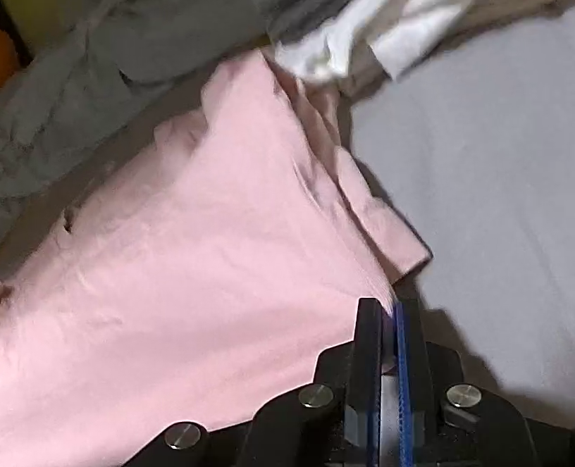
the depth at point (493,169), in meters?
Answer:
approximately 0.146 m
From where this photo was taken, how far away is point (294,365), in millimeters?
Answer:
approximately 142 mm
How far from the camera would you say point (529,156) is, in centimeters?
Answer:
approximately 13.9 cm
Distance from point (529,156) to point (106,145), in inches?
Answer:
approximately 22.7 in
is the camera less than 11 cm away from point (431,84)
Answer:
no
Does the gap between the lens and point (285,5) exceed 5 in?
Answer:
yes
